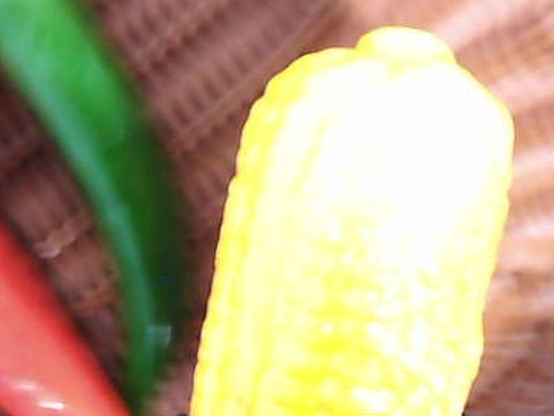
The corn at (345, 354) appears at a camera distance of 4 inches.
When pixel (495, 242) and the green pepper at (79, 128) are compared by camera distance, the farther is the green pepper at (79, 128).
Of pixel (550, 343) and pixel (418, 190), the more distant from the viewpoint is pixel (550, 343).
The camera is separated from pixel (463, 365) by 4 inches.
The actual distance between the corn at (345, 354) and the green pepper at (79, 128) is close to 4 inches.
